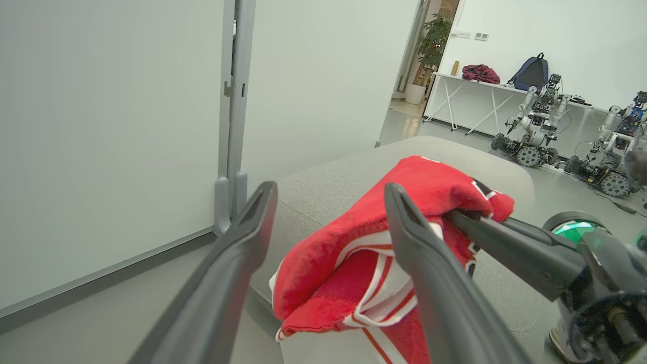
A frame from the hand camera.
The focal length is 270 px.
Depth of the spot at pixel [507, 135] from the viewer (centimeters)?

311.9 centimeters

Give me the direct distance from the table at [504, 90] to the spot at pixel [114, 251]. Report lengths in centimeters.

426.2 centimeters

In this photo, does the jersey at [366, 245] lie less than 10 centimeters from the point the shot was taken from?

No

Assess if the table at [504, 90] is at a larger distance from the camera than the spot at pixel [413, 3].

Yes

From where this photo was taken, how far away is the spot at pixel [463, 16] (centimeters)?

363.4 centimeters

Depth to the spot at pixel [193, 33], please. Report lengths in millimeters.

551 millimeters

